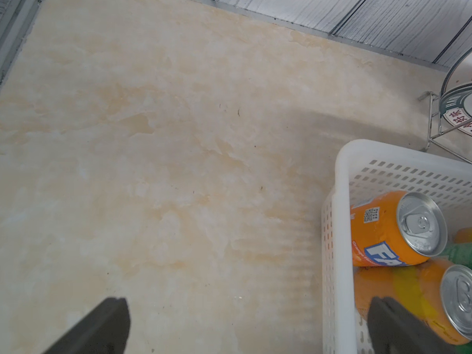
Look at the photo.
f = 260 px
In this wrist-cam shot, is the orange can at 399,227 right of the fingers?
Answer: yes
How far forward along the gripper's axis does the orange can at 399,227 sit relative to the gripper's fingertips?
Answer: 10.8 centimetres
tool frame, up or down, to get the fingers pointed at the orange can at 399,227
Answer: down
